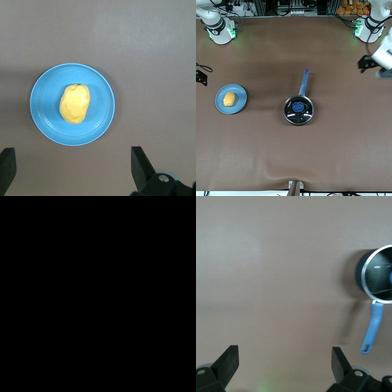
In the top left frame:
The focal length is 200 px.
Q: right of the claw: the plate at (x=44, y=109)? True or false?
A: false
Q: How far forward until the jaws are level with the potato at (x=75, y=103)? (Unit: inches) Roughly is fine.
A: 10
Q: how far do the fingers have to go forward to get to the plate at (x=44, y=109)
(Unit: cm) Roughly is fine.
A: 31
